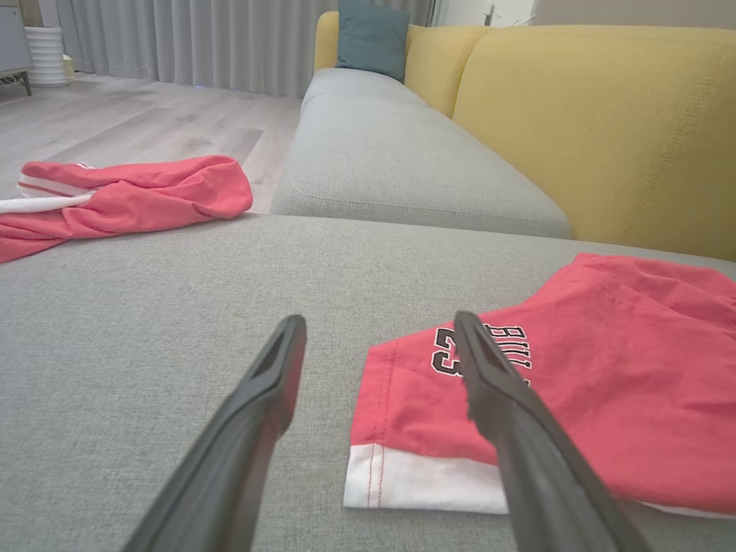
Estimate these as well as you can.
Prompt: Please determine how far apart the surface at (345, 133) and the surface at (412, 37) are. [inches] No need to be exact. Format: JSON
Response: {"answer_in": 79}

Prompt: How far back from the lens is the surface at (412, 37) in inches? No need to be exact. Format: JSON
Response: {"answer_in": 96}

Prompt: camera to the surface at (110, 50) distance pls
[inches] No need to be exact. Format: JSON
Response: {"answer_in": 125}

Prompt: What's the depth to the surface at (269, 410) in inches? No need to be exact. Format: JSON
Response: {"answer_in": 3}

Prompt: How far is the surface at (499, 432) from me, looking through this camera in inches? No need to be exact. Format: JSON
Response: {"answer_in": 3}

